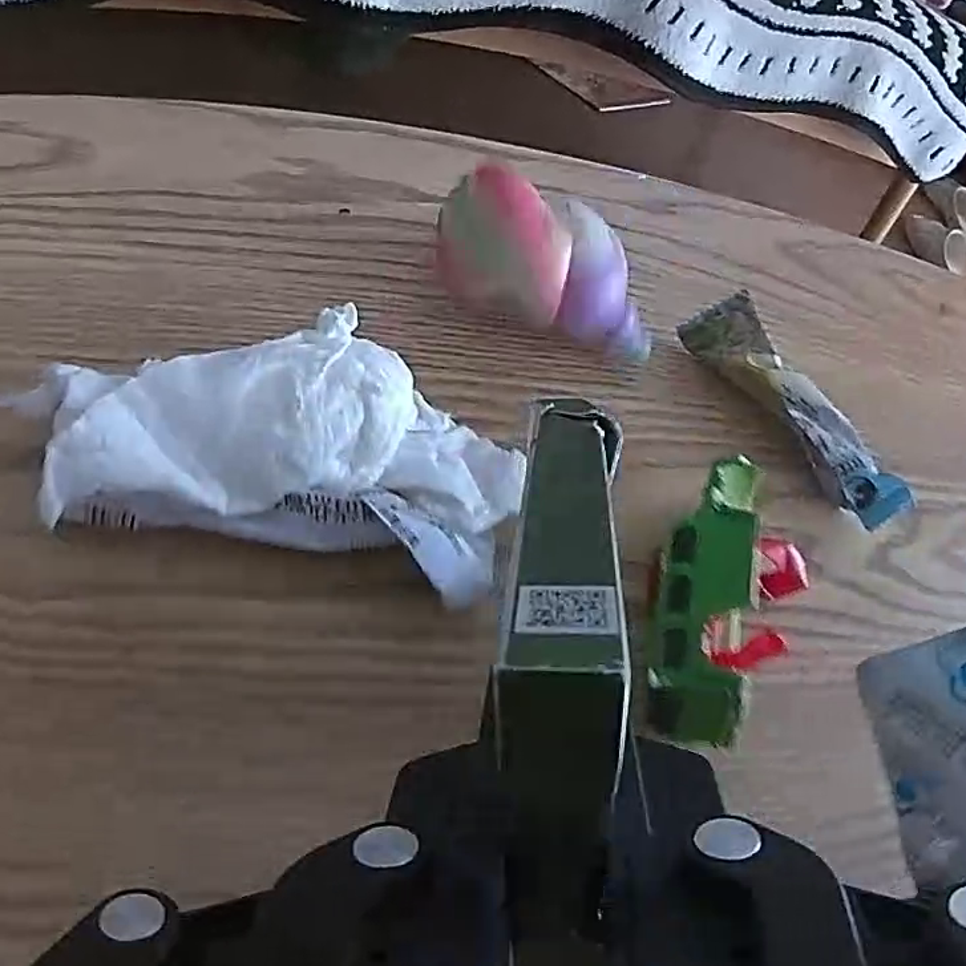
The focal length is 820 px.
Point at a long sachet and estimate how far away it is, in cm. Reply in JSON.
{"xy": [807, 408], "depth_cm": 27.3}
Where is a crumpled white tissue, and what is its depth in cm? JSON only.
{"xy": [262, 448], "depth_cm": 17.3}
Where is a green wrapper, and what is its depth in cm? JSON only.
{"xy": [707, 607], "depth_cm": 19.1}
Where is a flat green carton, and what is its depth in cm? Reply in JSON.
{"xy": [561, 554], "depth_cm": 9.2}
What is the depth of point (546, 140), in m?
1.27
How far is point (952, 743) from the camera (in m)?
0.15
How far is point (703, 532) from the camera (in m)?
0.20
